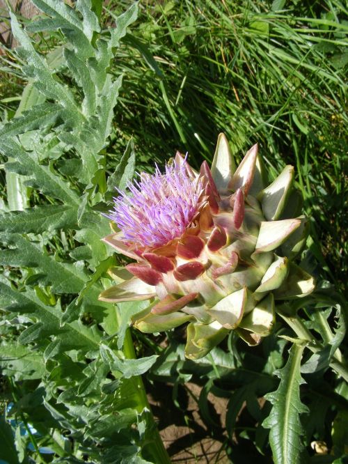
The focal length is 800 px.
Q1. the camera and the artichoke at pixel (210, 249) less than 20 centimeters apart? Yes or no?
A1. no

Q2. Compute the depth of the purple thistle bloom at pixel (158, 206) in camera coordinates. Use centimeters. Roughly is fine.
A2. About 46 centimeters.

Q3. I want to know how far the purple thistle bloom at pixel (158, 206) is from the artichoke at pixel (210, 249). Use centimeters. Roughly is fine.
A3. approx 4 centimeters

